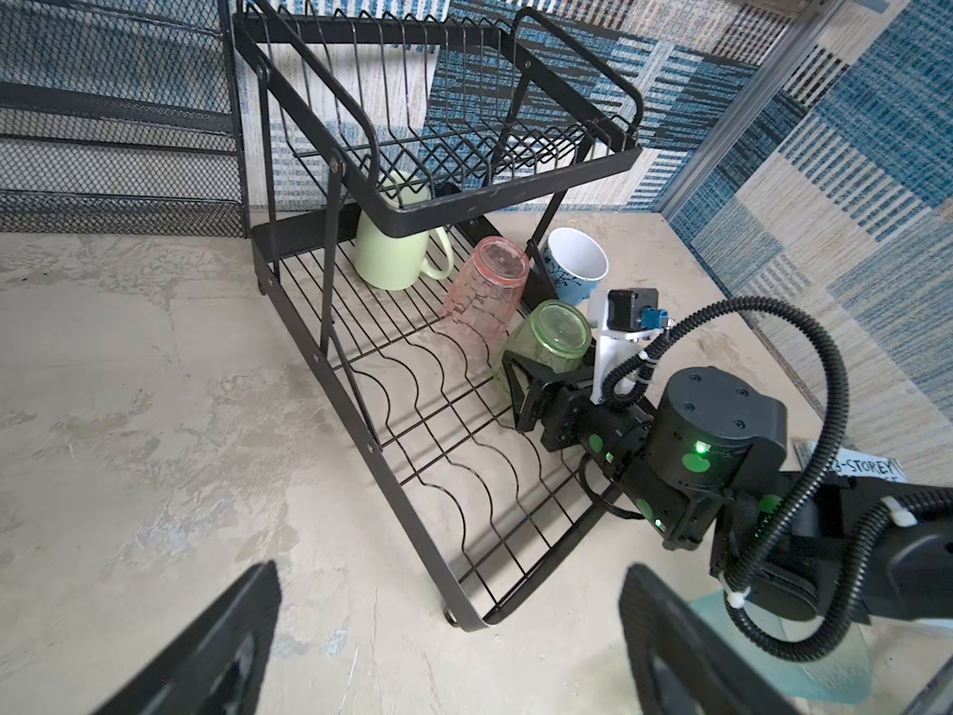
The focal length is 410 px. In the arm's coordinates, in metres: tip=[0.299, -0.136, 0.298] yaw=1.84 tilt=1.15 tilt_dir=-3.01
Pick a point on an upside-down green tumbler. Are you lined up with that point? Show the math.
Upside-down green tumbler: at (551, 332)
Where the gripper would land if lowered vertically: (351, 660)
Gap right in the image ≈ 0.147 m
Gap up in the image ≈ 0.240 m
Image right, in the arm's axes = (cos(yaw), sin(yaw)) = (cos(1.84), sin(1.84)) = (-0.266, 0.964)
Image up, in the arm's axes = (-sin(yaw), cos(yaw)) = (-0.964, -0.266)
Move = gap right × image right + gap up × image up = 0.147 × (-0.266, 0.964) + 0.240 × (-0.964, -0.266) = (-0.270, 0.078) m
New position = tip + move = (0.299, -0.136) + (-0.270, 0.078) = (0.029, -0.058) m
Length of the move = √((-0.270)² + 0.078²) = 0.281 m
Lined up (within 0.02 m)? 0.281 ≥ 0.02, so no
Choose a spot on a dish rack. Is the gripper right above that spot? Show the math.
Dish rack: at (399, 506)
Where the gripper would land if lowered vertically: (351, 660)
Gap right in the image ≈ 0.021 m
Gap up in the image ≈ 0.096 m
Image right, in the arm's axes = (cos(yaw), sin(yaw)) = (cos(1.84), sin(1.84)) = (-0.266, 0.964)
Image up, in the arm's axes = (-sin(yaw), cos(yaw)) = (-0.964, -0.266)
Move = gap right × image right + gap up × image up = 0.021 × (-0.266, 0.964) + 0.096 × (-0.964, -0.266) = (-0.098, -0.005) m
New position = tip + move = (0.299, -0.136) + (-0.098, -0.005) = (0.201, -0.141) m
Length of the move = √((-0.098)² + (-0.005)²) = 0.098 m
Lined up (within 0.02 m)? 0.098 ≥ 0.02, so no
